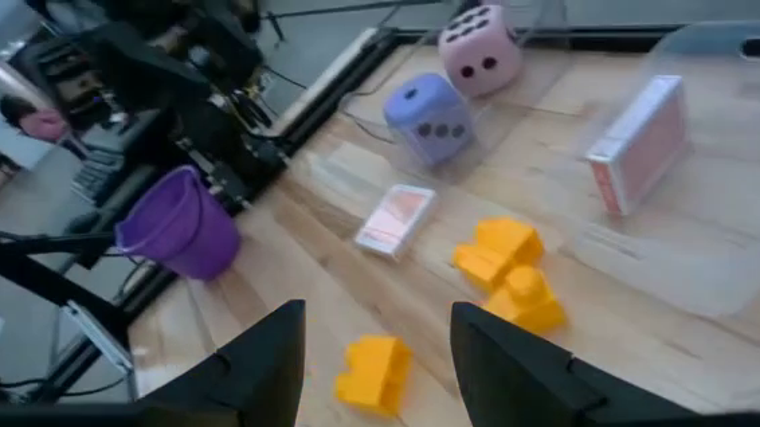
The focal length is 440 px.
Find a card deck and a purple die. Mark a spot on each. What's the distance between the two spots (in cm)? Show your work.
Card deck: at (641, 128), depth ≈ 32.8 cm
Purple die: at (429, 110), depth ≈ 49.2 cm
Offset in the image plane ≈ 14.1 cm
Depth offset = 49.2 - 32.8 = 16.4 cm
Straight-line distance = sqrt(offset in the image plane^2 + depth offset^2) = sqrt(14.1^2 + 16.4^2) = 21.6 cm
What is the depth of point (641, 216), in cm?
35.8
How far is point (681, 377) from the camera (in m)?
0.281
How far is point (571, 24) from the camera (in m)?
0.531
